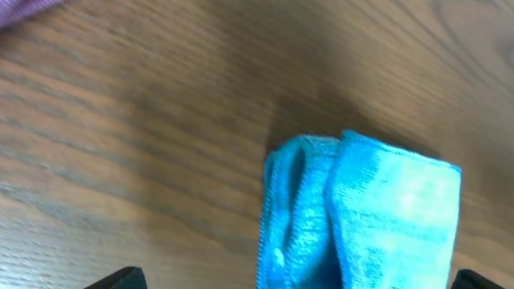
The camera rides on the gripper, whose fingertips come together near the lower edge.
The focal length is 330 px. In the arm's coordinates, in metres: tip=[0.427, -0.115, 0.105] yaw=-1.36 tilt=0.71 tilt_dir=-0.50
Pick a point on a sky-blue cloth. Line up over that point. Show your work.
Sky-blue cloth: at (359, 219)
Where the gripper would land: (198, 234)
Gap right in the picture ≈ 0.084 m
Gap up in the picture ≈ 0.010 m
Picture right, in the arm's axes = (cos(yaw), sin(yaw)) = (cos(-1.36), sin(-1.36)) = (0.209, -0.978)
Picture up, in the arm's axes = (-sin(yaw), cos(yaw)) = (0.978, 0.209)
Move = gap right × picture right + gap up × picture up = 0.084 × (0.209, -0.978) + 0.010 × (0.978, 0.209) = (0.027, -0.080) m
Target = tip + move = (0.427, -0.115) + (0.027, -0.080) = (0.454, -0.195) m
Distance to move = √(0.027² + (-0.080)²) = 0.084 m
Already lined up (within 0.02 m)? 0.084 ≥ 0.02, so no
